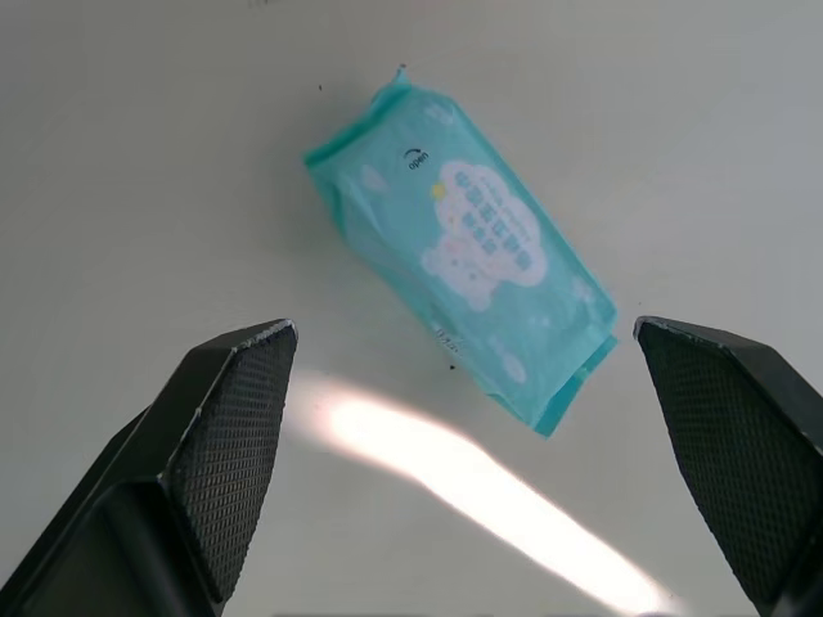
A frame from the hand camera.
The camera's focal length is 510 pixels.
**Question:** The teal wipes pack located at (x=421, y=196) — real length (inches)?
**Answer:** 4.5

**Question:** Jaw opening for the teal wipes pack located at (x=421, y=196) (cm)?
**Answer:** 5.2

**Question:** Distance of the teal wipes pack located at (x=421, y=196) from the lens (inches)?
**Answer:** 5.6

